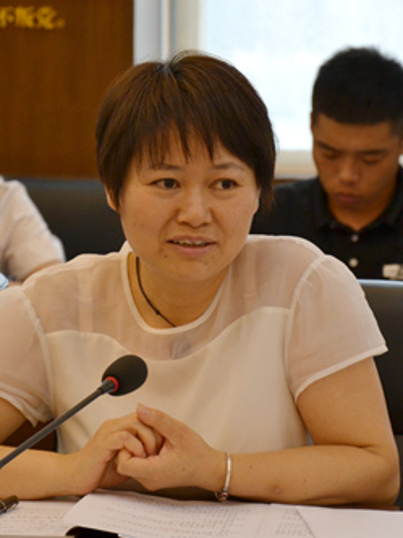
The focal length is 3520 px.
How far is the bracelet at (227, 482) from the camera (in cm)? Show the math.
Edges: (231, 455), (219, 502)
True size ≈ 4.6 cm
Size in the image = √((231 − 219)² + (502 − 455)²) = 49 px
Distance = focal length × true size / size in the image = 3520 × 4.6 / 49 = 330.4 cm
